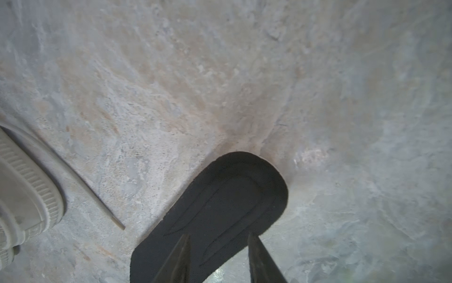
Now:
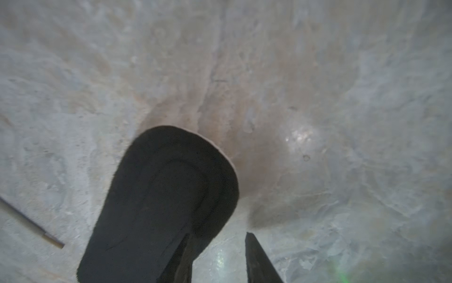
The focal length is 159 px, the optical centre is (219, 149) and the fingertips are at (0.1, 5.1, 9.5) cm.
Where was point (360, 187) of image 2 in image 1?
[377, 211]
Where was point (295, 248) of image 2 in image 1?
[319, 254]
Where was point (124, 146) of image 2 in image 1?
[200, 158]
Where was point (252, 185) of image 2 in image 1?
[293, 200]
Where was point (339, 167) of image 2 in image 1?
[362, 194]
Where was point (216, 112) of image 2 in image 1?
[276, 144]
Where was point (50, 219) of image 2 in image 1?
[121, 205]
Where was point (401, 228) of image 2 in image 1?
[408, 248]
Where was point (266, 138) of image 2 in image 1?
[309, 167]
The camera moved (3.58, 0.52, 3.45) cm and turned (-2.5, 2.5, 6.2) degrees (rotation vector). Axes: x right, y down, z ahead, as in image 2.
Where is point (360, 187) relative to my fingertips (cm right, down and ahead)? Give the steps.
Same point in image 1: (377, 211)
Lens distortion: small
Without the rotation = (377, 211) rotated by (2.5, -2.5, -6.2) degrees = (367, 185)
Shift in x = 367 − 360 = 7 px, too small to triangulate
Estimated depth ≈ 8.1 cm
Right of the camera ≈ 7.3 cm
Down from the camera ≈ 1.8 cm
From the fingertips = (right, down, depth) − fingertips = (7.3, 1.8, 8.1) − (0.1, 5.1, 9.5) = (7.2, -3.3, -1.4) cm
Between the fingers? no
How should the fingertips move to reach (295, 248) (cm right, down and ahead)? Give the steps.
Same point in image 1: (319, 254)
Lens distortion: small
Without the rotation = (319, 254) rotated by (2.5, -2.5, -6.2) degrees = (317, 231)
Shift in x = 317 − 295 = 22 px
Pixels from centre = 317 − 219 = 98 px
Depth = (focal length × move right − pixels from centre × move ahead) ÷ shift = (159 × 3.58 − 98 × 3.45) ÷ 22 = (569.22 − 338.1) ÷ 22 = 231.12 ÷ 22 = 10.5 cm
Right of the camera ≈ 5.1 cm
Down from the camera ≈ 6.1 cm
From the fingertips = (right, down, depth) − fingertips = (5.1, 6.1, 10.5) − (0.1, 5.1, 9.5) = (5.0, 1.0, 1.0) cm
Between the fingers? no
